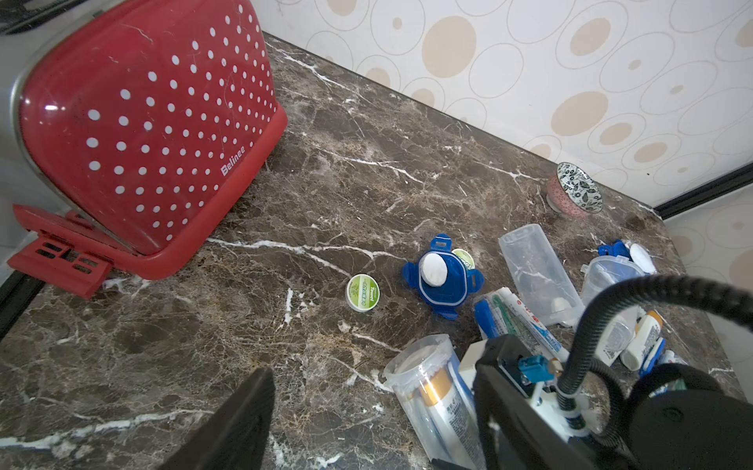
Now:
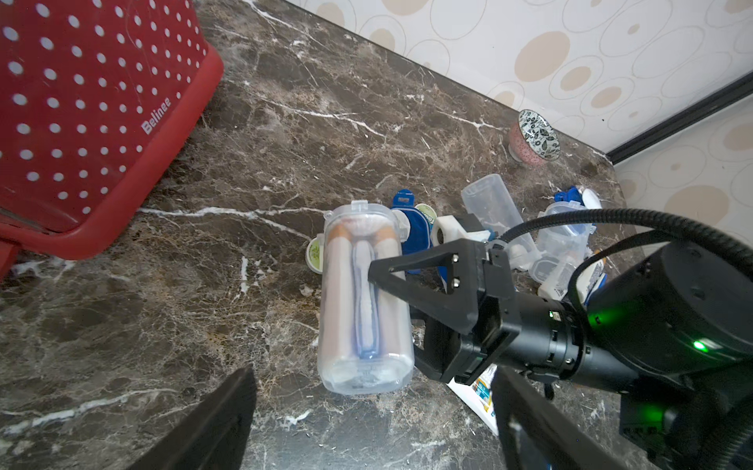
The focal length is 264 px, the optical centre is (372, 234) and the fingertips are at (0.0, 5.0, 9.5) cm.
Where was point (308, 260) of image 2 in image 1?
[347, 296]
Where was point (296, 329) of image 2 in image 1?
[332, 365]
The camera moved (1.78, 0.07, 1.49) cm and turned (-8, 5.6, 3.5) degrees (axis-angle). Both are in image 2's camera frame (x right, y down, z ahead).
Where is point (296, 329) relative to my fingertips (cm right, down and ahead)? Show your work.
In image 1: (332, 365)
Lens distortion: small
Corrected for the turn = (332, 365) rotated by (8, -5.6, -3.5) degrees = (315, 326)
Parallax in x = 315 - 296 = 19 px
Pixels from centre = 315 - 372 = -57 px
Depth = (focal length * move right - pixels from centre * move ahead) / parallax = (264 * 1.78 - (-57) * 1.49) / 19 = (469.92 - (-84.93)) / 19 = 554.85 / 19 = 29.2 cm
Right of the camera ~ -8.5 cm
Down from the camera ~ 9.9 cm
Offset = (right, down, depth) - fingertips = (-8.5, 9.9, 29.2) - (0.0, 5.0, 9.5) = (-8.5, 4.9, 19.7) cm
Between the fingers? no
